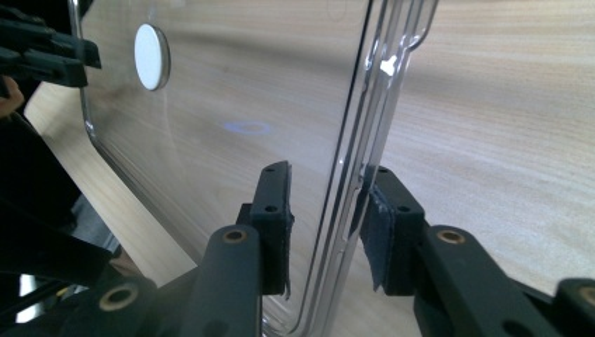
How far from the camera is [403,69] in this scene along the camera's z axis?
0.152 m

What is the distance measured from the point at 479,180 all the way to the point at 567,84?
0.163ft

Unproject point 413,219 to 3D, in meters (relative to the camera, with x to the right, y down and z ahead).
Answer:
(0.028, 0.012, 0.072)

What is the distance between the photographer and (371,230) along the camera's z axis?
0.287ft

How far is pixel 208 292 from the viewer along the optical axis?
0.174 ft

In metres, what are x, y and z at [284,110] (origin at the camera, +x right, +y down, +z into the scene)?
(-0.008, -0.035, 0.186)

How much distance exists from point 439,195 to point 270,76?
126 millimetres

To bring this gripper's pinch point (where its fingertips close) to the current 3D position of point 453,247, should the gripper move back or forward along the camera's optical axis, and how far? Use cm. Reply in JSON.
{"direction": "back", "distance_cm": 4.7}

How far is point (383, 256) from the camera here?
0.077 meters

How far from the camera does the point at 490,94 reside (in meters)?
0.131

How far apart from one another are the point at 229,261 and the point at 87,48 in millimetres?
297

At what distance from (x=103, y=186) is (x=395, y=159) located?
0.247 meters

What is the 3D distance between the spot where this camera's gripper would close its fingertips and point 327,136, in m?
0.057

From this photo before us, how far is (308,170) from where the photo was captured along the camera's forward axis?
16.4cm

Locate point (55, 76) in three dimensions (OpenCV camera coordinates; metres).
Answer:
(-0.198, -0.075, 0.248)

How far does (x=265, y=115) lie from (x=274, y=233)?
0.426ft

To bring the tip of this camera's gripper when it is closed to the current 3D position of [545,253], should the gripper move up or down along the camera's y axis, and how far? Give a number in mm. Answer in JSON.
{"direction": "down", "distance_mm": 22}

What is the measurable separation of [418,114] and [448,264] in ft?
0.323

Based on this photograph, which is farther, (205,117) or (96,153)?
(96,153)

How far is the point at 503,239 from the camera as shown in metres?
0.109

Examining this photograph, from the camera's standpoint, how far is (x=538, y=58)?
0.416 feet

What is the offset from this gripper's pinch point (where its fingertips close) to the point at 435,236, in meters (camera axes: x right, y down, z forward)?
(0.023, 0.009, -0.042)

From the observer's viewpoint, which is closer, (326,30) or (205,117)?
(326,30)

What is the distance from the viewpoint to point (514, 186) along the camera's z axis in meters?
0.114

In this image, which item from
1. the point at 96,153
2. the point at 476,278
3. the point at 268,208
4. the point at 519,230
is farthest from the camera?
the point at 96,153

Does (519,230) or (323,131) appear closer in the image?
(519,230)

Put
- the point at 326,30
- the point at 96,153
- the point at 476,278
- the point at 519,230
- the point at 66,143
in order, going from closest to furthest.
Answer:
the point at 476,278 → the point at 519,230 → the point at 326,30 → the point at 96,153 → the point at 66,143
